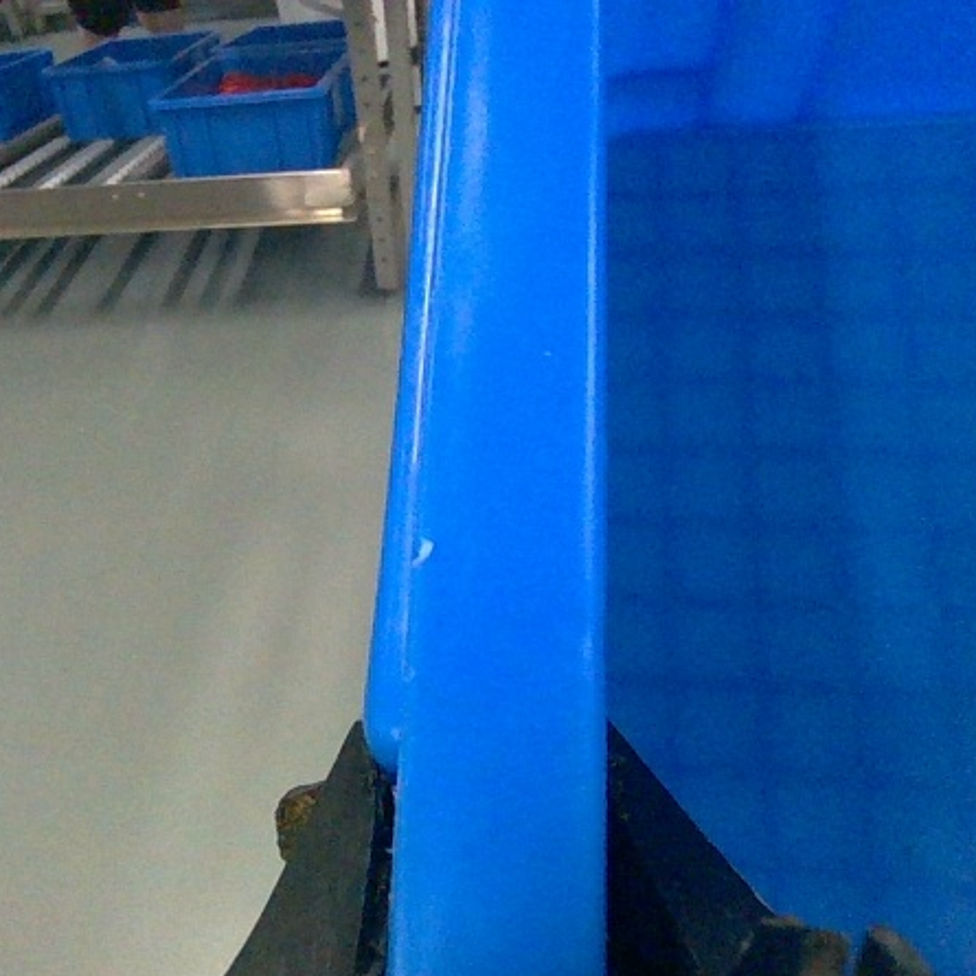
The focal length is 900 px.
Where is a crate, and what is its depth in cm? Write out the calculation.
Pixel: (290, 130)
Endpoints: (155, 117), (347, 104)
Apparent size = √((347 − 155)² + (117 − 104)²) = 192 px
True size ≈ 38.2 cm
Depth = focal length × true size / apparent size = 900 × 38.2 / 192 = 179.1 cm
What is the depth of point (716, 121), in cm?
26.2
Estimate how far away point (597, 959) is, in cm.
6.5
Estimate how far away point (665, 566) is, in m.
0.229
